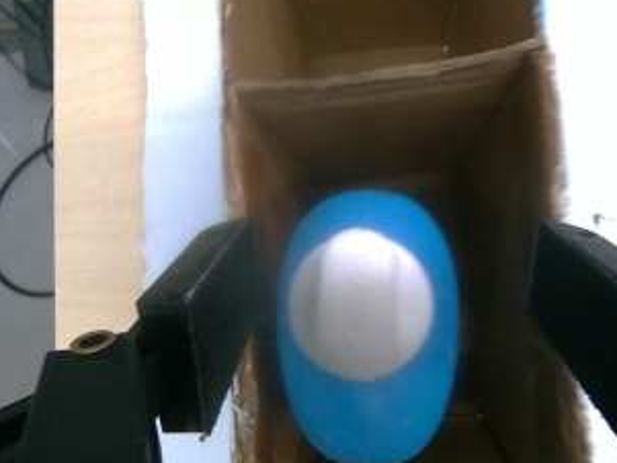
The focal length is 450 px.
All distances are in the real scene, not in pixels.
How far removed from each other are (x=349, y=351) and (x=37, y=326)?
1154 mm

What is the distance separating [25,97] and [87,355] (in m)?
1.29

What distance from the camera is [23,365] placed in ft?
3.50

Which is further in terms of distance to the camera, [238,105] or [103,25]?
[103,25]

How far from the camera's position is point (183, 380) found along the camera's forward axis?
74 mm

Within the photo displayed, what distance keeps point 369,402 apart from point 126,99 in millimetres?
319

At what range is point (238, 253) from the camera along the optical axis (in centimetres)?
9.5

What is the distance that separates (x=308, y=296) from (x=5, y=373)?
1.21 meters

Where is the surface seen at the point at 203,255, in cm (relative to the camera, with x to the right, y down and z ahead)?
(-1.9, 0.4, 8.6)

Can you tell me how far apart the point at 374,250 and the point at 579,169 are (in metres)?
0.23

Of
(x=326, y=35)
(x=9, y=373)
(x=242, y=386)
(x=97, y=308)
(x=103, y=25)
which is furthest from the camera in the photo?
(x=9, y=373)

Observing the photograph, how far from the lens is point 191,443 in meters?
0.31

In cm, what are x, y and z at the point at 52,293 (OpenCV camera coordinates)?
(-58.0, 14.3, 106.9)

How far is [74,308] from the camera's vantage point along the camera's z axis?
1.138ft

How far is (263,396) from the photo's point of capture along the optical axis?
127 mm

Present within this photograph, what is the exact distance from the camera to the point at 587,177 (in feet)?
0.89

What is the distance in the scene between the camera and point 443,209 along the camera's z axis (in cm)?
26.6

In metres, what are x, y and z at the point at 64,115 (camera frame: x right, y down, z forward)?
(-0.189, -0.091, 0.367)

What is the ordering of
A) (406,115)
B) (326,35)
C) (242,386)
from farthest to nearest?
1. (326,35)
2. (406,115)
3. (242,386)

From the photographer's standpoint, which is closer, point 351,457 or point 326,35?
point 351,457

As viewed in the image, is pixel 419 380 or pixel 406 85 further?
pixel 406 85

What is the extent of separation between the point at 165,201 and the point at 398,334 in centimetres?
25.1

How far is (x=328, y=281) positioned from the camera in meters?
0.12
